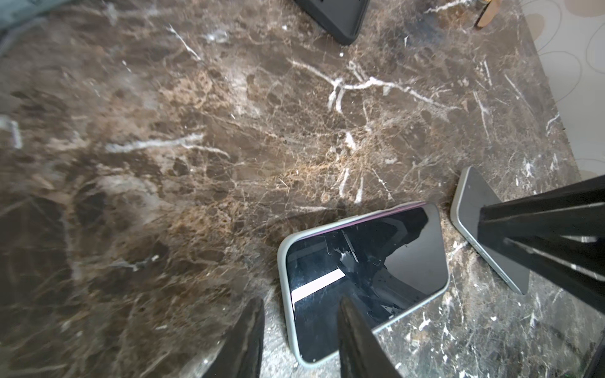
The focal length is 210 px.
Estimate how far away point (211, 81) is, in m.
0.138
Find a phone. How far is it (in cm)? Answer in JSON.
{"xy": [372, 257], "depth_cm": 15.2}
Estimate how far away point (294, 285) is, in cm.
12.6
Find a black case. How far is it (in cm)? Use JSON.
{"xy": [339, 14], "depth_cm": 19.2}
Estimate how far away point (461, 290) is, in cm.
20.5
